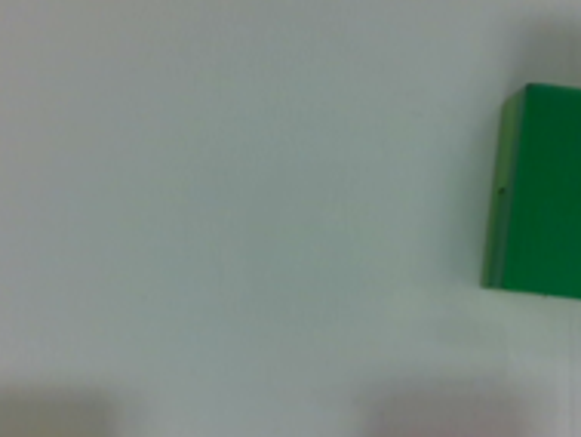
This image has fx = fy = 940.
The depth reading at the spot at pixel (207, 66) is 29 cm.
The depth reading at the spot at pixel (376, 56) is 29 cm.
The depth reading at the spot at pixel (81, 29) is 29 cm.
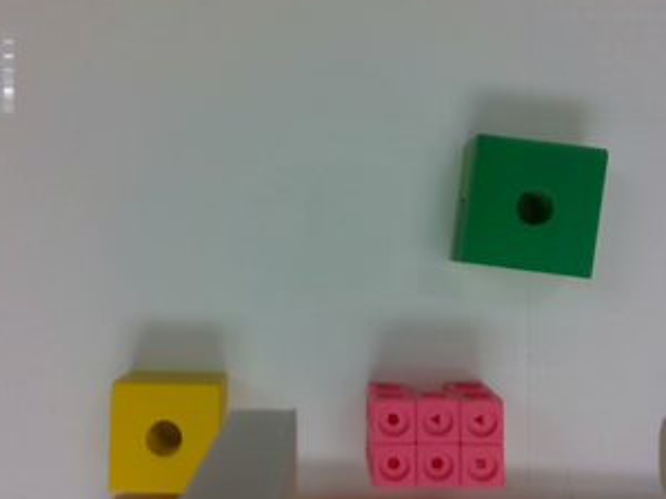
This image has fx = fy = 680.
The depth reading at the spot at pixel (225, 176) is 33 cm.
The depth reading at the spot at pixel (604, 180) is 33 cm.
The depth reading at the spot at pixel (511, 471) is 33 cm.
